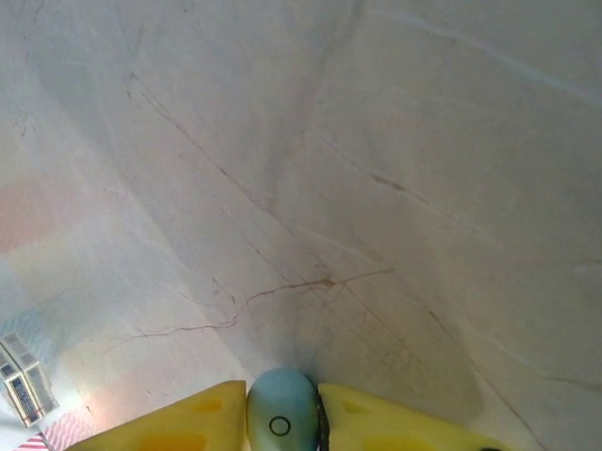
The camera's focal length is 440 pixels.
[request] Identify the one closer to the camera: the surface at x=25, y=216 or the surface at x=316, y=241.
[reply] The surface at x=316, y=241.
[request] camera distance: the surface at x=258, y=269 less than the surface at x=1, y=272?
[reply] Yes.
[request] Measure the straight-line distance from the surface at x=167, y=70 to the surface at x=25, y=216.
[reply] 14.4 cm.
